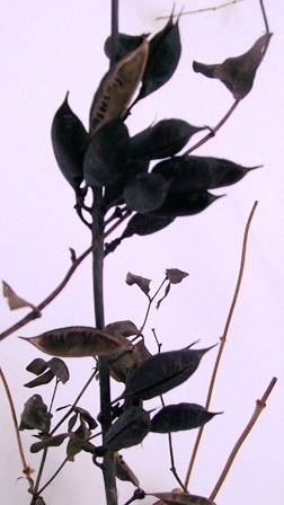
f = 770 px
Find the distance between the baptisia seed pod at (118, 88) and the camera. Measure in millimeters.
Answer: ~308mm
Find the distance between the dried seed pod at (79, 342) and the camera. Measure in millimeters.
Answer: ~336mm
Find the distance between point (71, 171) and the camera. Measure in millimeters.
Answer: ~347mm
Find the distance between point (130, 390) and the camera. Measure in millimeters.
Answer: ~362mm
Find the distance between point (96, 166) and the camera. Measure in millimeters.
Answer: ~325mm
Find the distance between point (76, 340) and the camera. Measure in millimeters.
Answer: ~336mm
